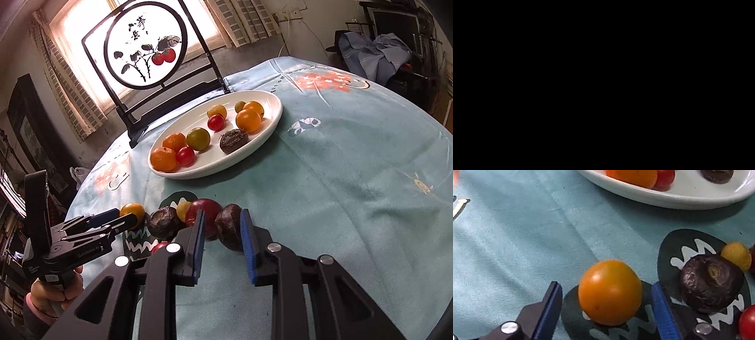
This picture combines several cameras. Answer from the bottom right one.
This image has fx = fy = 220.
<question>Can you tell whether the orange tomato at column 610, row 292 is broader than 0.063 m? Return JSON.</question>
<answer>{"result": false}</answer>
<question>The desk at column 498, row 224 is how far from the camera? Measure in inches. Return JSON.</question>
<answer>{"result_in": 7.1}</answer>
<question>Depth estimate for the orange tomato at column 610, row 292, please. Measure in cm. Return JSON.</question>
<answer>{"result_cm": 11.7}</answer>
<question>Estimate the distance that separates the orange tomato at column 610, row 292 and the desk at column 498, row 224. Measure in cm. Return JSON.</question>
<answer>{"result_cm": 12.3}</answer>
